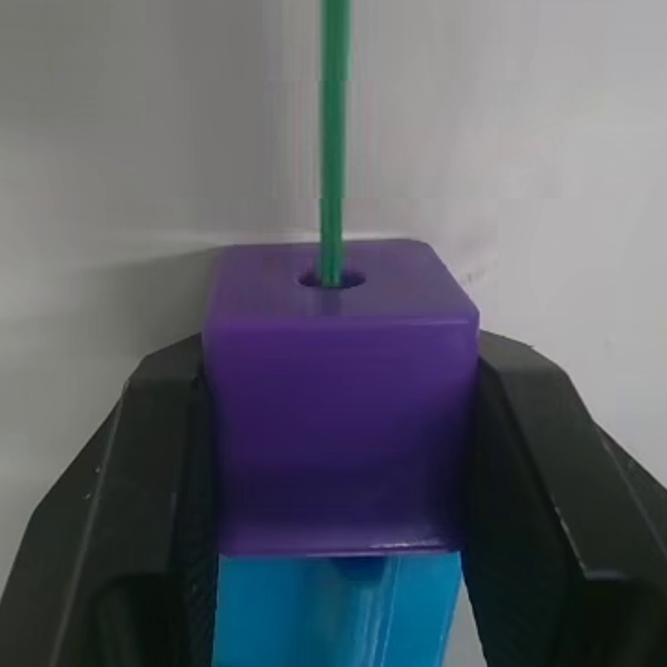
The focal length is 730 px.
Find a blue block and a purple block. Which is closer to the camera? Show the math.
Blue block: pixel (329, 634), depth ≈ 9.5 cm
Purple block: pixel (342, 388), depth ≈ 7.5 cm
Compare the depths: 7.5 < 9.5
Closer: purple block
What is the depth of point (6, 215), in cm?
9.5
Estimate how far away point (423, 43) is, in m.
0.085
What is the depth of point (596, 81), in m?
0.088
